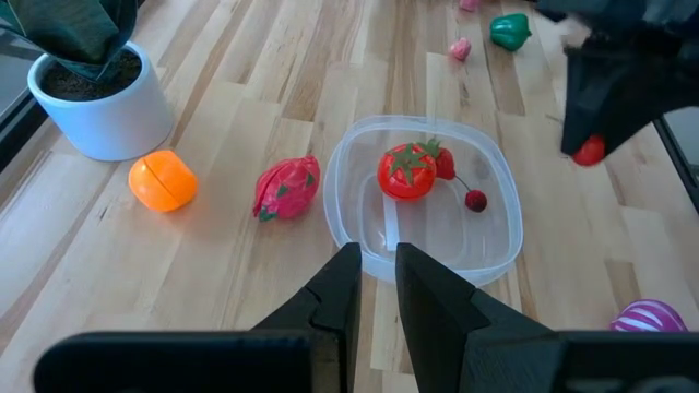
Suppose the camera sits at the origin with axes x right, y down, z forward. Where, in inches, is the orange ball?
-6.2, -0.8, 11.4
